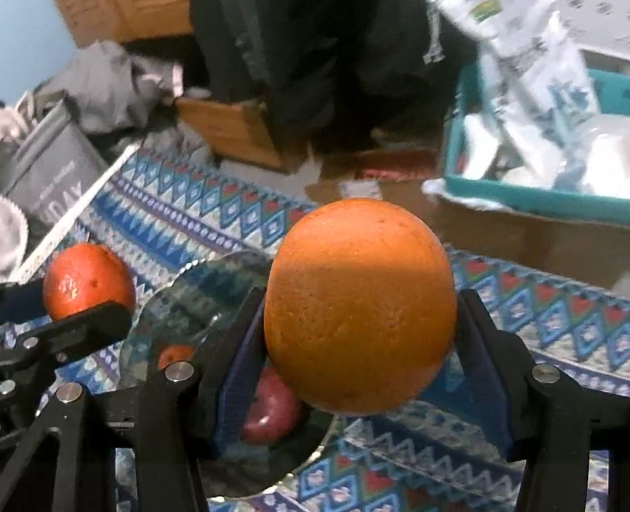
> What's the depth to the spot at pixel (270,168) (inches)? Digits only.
39.7
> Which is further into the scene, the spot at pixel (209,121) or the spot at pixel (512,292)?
spot at pixel (209,121)
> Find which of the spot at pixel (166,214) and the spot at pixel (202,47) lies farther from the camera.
spot at pixel (202,47)
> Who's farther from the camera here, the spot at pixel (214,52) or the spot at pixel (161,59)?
spot at pixel (161,59)
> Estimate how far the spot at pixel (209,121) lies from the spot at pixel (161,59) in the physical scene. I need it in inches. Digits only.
9.9
